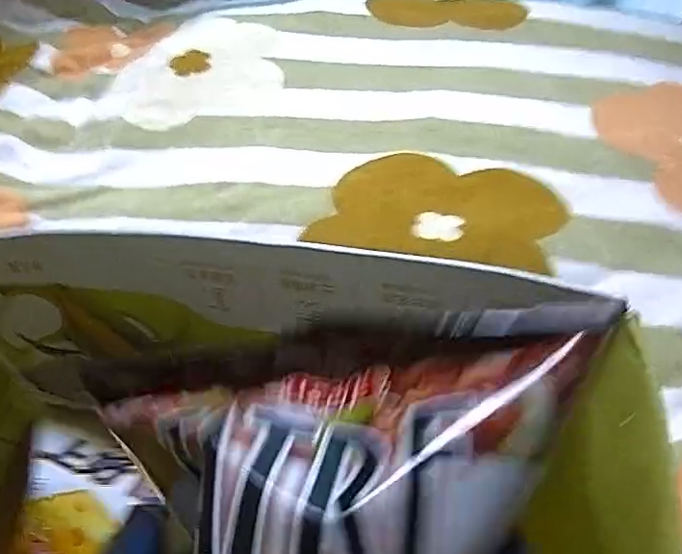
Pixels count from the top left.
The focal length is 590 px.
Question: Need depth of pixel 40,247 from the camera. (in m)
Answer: approx. 0.203 m

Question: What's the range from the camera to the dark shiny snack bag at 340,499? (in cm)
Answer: approx. 8.5 cm

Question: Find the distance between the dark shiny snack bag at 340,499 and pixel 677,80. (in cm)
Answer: approx. 88.1 cm

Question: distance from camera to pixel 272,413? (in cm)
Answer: approx. 10.2 cm

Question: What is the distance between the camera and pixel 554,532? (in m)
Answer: approx. 0.165 m

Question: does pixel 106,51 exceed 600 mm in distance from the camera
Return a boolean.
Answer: true

